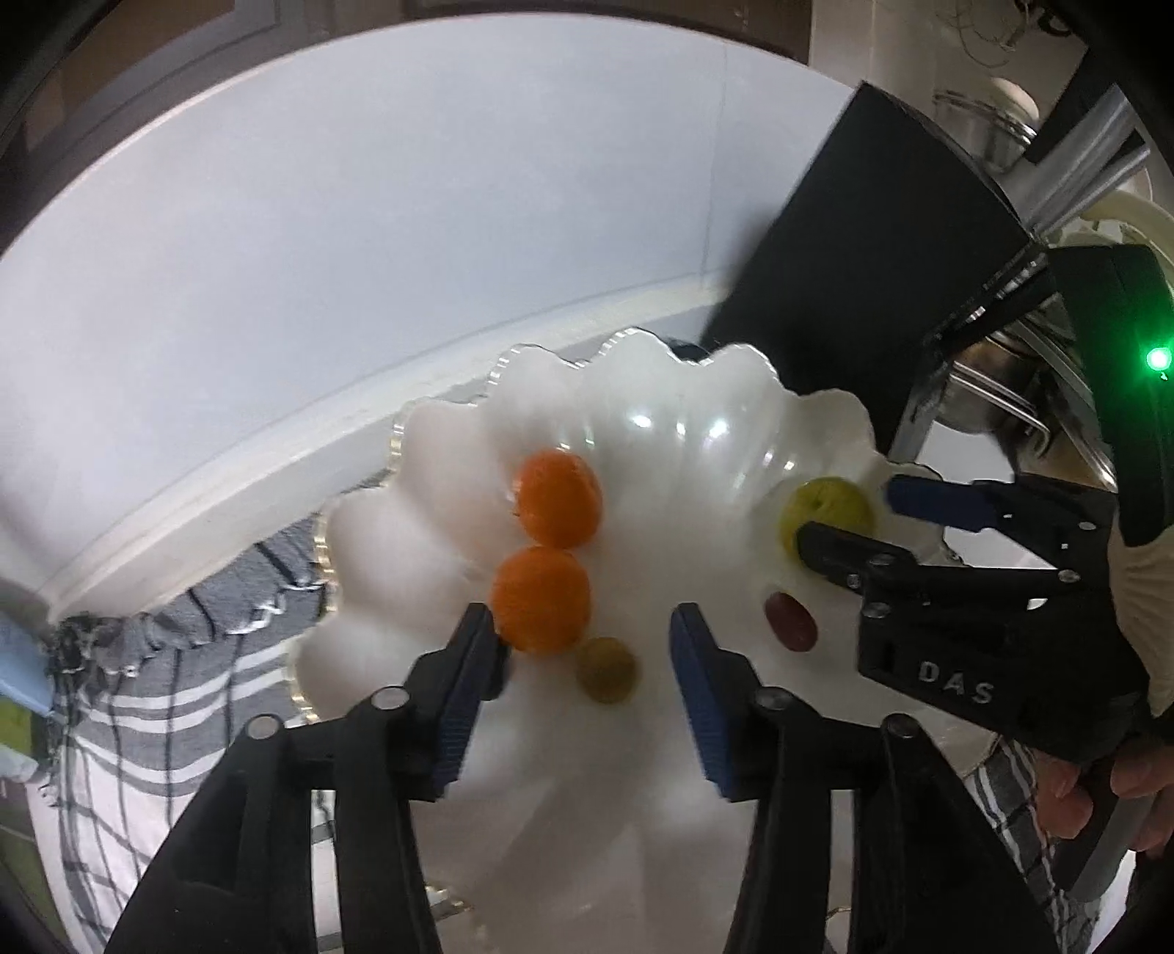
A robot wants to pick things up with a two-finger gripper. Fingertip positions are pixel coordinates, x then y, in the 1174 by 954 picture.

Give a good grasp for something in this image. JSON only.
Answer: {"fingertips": [[561, 717], [639, 627]]}

